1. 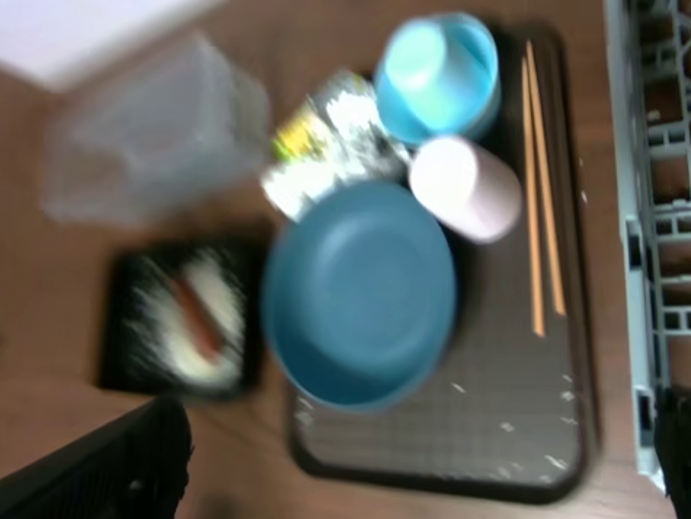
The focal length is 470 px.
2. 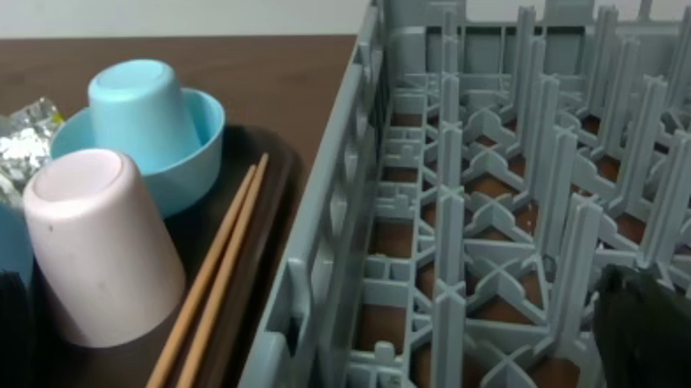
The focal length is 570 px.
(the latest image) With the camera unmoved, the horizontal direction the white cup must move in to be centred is right.
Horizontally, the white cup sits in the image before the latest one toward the right.
